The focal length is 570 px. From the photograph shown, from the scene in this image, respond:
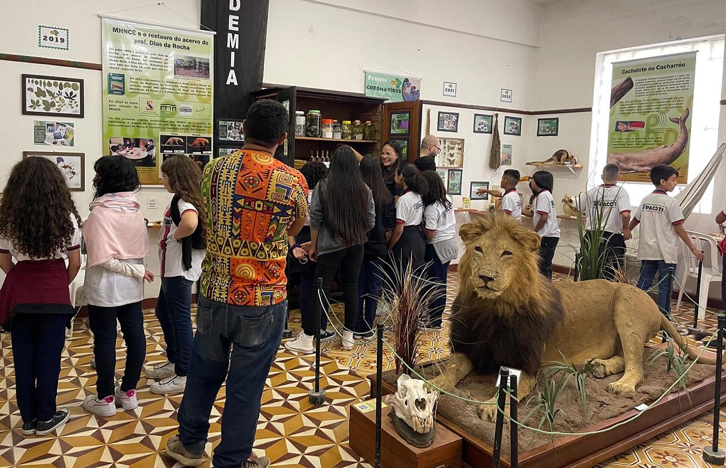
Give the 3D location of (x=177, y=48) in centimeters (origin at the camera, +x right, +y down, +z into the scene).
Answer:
(-183, -182, 563)

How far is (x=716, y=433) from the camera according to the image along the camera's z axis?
10.2 feet

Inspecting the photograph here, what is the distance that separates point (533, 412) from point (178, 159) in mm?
2453

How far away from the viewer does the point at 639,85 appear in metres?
7.61

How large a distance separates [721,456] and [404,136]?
419 centimetres

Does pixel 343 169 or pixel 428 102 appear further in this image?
pixel 428 102

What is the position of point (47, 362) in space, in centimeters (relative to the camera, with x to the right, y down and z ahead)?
(-171, 70, 312)

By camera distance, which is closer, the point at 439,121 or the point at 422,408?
the point at 422,408

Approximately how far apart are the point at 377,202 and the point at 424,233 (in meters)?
0.55

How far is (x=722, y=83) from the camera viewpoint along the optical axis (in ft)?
22.0

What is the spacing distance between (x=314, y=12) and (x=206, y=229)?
464 centimetres

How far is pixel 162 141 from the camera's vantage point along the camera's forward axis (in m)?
5.68

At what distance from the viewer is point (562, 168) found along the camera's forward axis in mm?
8421

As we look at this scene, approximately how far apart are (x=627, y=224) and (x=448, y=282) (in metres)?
2.37

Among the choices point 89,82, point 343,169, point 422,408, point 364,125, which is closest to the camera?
point 422,408

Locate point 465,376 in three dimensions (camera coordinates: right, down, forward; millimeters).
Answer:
(562, 779, 3132)

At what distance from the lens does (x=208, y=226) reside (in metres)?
2.52

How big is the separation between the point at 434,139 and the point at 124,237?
3.82 metres

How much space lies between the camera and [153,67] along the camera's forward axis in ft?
18.2

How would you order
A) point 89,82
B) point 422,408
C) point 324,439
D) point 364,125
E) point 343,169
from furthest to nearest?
point 364,125 → point 89,82 → point 343,169 → point 324,439 → point 422,408

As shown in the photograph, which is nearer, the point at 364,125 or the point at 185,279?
the point at 185,279

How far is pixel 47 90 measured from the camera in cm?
508

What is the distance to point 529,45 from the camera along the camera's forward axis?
8.60m
